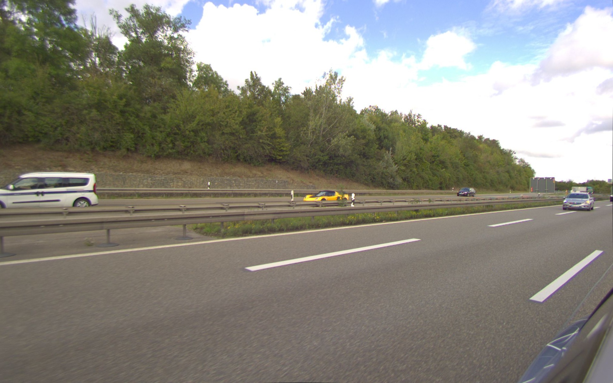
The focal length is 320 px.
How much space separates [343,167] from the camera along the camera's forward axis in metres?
44.0

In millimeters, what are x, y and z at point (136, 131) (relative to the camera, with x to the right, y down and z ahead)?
(-14164, -4667, 27129)

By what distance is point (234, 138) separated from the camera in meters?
33.3

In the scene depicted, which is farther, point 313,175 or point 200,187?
point 313,175

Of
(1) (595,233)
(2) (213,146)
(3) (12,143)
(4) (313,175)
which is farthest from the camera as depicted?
(4) (313,175)

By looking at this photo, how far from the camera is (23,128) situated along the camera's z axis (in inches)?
864

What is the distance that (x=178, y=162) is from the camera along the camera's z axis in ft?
93.1

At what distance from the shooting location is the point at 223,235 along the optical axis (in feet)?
31.9

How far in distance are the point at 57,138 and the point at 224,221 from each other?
21598 millimetres

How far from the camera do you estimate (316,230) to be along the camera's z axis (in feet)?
37.6

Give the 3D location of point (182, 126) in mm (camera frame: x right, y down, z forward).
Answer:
(-10844, -5355, 28748)

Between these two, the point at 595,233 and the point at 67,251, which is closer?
the point at 67,251

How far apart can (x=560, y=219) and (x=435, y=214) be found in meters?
6.03

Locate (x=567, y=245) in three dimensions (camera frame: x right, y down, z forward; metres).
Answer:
(7.18, 1.51, 8.59)

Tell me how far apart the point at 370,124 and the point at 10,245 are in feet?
162

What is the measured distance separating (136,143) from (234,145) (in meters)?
9.59

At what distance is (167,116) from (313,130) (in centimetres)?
2106

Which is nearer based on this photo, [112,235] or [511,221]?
[112,235]

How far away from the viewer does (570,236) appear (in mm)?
10591

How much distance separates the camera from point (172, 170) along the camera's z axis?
27.0m

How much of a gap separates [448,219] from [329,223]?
6.99m

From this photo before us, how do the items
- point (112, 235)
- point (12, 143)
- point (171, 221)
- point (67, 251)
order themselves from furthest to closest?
point (12, 143) → point (112, 235) → point (171, 221) → point (67, 251)

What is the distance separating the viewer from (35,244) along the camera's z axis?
8.13m
